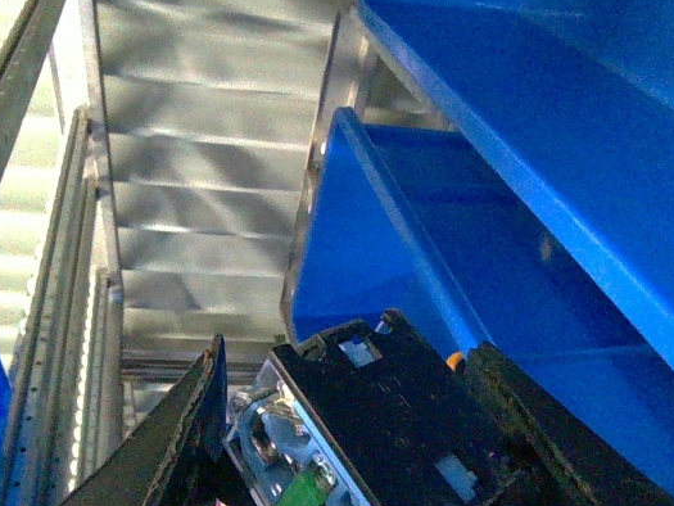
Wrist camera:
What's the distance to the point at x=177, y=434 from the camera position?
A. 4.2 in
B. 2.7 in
B
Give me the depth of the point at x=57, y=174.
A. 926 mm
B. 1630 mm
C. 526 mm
A
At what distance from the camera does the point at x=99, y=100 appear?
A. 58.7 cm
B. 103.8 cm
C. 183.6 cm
B
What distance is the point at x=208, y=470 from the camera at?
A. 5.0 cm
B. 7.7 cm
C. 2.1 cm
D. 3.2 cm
B
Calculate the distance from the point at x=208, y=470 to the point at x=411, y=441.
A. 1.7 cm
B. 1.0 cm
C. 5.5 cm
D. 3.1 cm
D
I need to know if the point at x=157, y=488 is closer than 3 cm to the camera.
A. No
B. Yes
A
